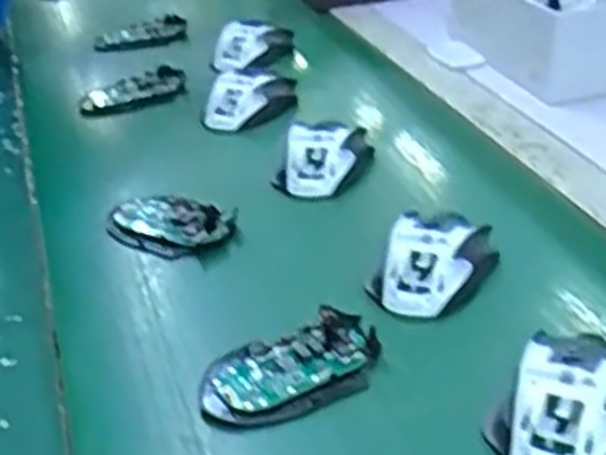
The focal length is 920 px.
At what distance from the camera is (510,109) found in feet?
2.916

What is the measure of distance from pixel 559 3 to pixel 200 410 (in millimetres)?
574

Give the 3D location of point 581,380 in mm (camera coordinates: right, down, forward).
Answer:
(148, 81, 490)

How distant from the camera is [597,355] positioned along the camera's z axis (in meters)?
0.511

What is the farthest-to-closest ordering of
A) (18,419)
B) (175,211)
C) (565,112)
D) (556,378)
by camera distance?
(565,112)
(175,211)
(18,419)
(556,378)

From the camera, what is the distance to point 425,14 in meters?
1.148

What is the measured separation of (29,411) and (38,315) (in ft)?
0.323

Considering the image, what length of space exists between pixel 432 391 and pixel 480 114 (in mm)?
410

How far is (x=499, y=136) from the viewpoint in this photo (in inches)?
32.82

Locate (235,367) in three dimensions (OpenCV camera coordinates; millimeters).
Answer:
(-42, 86, 561)

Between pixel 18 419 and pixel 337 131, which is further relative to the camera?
pixel 337 131

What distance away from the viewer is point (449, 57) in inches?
39.73

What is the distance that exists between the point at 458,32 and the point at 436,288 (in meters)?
0.540

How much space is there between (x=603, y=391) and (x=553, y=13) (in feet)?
1.660

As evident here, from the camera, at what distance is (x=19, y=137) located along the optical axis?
3.031 ft

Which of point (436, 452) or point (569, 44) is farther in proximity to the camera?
point (569, 44)

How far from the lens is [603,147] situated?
0.814 metres

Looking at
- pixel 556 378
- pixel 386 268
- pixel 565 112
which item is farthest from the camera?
pixel 565 112

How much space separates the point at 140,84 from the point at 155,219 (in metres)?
0.318

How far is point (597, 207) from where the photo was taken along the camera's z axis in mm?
718

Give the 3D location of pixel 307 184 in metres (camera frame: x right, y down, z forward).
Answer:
(0.004, -0.035, 0.767)

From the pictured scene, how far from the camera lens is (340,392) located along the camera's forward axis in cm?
54.2

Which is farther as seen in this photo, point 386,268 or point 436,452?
point 386,268
